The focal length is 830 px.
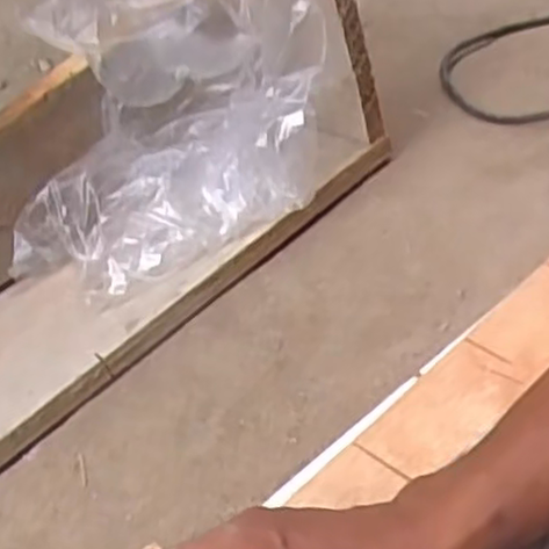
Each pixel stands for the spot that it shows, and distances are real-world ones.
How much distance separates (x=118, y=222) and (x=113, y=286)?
48 millimetres

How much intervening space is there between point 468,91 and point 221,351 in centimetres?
33.1

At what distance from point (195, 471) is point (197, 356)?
0.340 ft

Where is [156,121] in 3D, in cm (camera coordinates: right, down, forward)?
(-9.8, -12.6, 69.9)

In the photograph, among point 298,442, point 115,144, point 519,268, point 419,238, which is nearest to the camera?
point 298,442

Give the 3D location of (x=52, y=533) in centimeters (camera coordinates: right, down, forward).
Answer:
(-13.1, 15.3, 48.4)

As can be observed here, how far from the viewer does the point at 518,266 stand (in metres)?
0.534

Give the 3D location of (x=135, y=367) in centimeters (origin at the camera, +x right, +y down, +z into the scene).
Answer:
(-9.7, 6.5, 58.0)

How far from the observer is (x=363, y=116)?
645 mm

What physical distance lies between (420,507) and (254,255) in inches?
12.60

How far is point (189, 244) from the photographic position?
0.611m

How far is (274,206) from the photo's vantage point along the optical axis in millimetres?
610

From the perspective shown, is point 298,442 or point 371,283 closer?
point 298,442

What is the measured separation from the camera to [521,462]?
1.080 feet

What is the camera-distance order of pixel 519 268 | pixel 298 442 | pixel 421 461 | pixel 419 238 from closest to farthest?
pixel 421 461
pixel 298 442
pixel 519 268
pixel 419 238

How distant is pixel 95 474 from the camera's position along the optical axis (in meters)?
0.510

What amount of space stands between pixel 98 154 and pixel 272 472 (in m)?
0.324

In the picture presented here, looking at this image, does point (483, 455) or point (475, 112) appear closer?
point (483, 455)

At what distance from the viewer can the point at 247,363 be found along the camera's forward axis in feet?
1.796

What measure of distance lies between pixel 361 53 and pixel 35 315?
0.312m

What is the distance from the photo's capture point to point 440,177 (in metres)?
0.647

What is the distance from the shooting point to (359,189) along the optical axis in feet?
2.165

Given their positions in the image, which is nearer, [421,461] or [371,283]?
[421,461]
